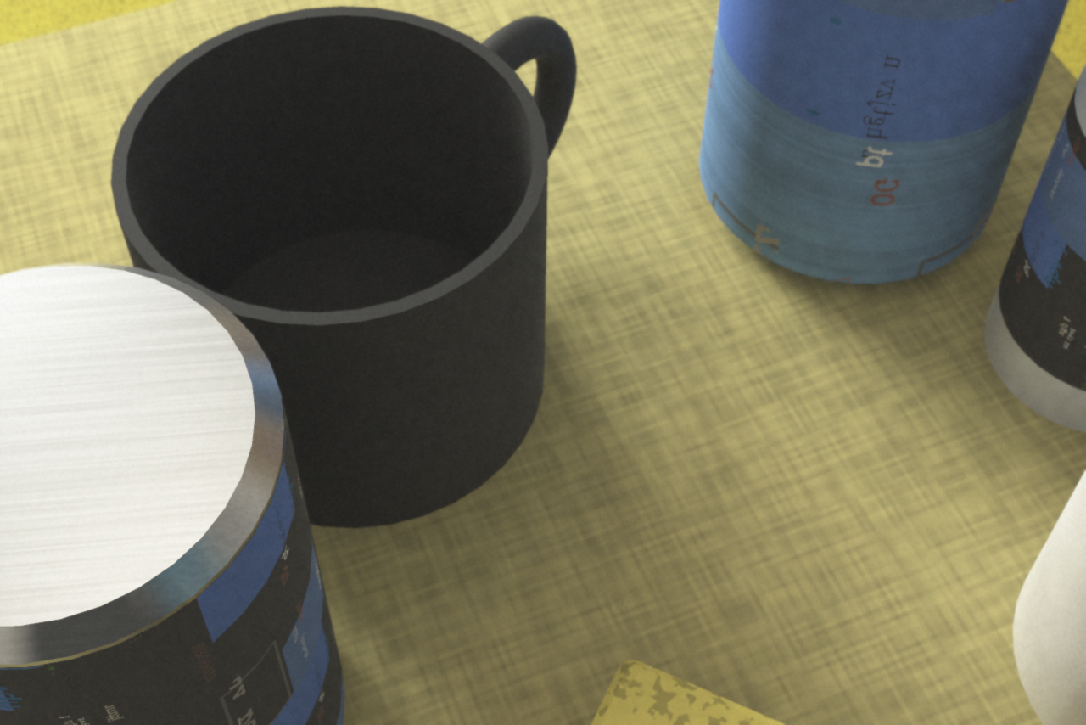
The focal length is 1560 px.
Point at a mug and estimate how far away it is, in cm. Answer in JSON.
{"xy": [361, 216], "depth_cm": 39.9}
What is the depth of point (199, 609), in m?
0.231
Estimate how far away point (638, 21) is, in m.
0.457
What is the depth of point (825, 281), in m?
0.400
